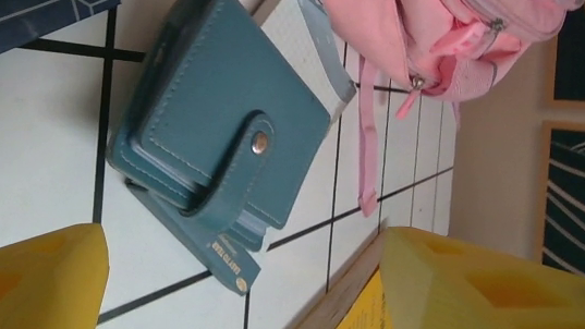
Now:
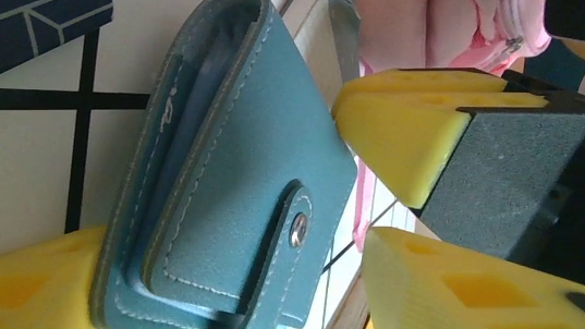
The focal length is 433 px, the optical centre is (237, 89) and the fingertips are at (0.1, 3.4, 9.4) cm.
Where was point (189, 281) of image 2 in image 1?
[168, 150]
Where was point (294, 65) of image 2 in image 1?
[249, 30]
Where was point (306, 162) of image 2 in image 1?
[269, 99]
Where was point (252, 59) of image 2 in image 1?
[210, 22]
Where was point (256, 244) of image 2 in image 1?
[224, 146]
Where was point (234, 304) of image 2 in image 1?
[206, 180]
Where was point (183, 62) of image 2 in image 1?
[171, 27]
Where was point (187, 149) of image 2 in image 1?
[167, 74]
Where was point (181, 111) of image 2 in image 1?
[167, 55]
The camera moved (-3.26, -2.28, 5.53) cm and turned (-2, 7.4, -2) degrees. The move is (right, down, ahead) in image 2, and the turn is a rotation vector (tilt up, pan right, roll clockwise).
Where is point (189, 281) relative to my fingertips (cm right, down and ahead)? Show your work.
In image 1: (168, 150)
Lens distortion: small
Corrected for the turn = (168, 150) rotated by (2, -7.4, 2) degrees = (108, 133)
Parallax in y = 133 - 281 = -148 px
Pixels from centre = 133 - 89 = 44 px
Depth = (focal length * move down - pixels from centre * move ahead) / parallax = (433 * (-2.28) - 44 * 5.53) / (-148) = (-987.24 - 243.32) / (-148) = -1230.56 / (-148) = 8.3 cm
Right of the camera = (x - centre x) * depth / focal length = (189 - 237) * 8.3 / 433 = -0.9 cm
Down from the camera = (y - centre y) * depth / focal length = (281 - 89) * 8.3 / 433 = 3.7 cm
From the fingertips = (right, down, depth) - fingertips = (-0.9, 3.7, 8.3) - (0.1, 3.4, 9.4) = (-1.0, 0.3, -1.1) cm
Between the fingers? yes
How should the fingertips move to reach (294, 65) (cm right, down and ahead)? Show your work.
In image 1: (249, 30)
Lens distortion: small
Corrected for the turn = (249, 30) rotated by (2, -7.4, 2) degrees = (195, 14)
Parallax in x = 195 - 294 = -99 px
Pixels from centre = 195 - 237 = -42 px
Depth = (focal length * move right - pixels from centre * move ahead) / parallax = (433 * (-3.26) - (-42) * 5.53) / (-99) = (-1411.58 - (-232.26)) / (-99) = -1179.32 / (-99) = 11.9 cm
Right of the camera = (x - centre x) * depth / focal length = (294 - 237) * 11.9 / 433 = 1.6 cm
Down from the camera = (y - centre y) * depth / focal length = (65 - 89) * 11.9 / 433 = -0.7 cm
From the fingertips = (right, down, depth) - fingertips = (1.6, -0.7, 11.9) - (0.1, 3.4, 9.4) = (1.5, -4.1, 2.5) cm
Between the fingers? no
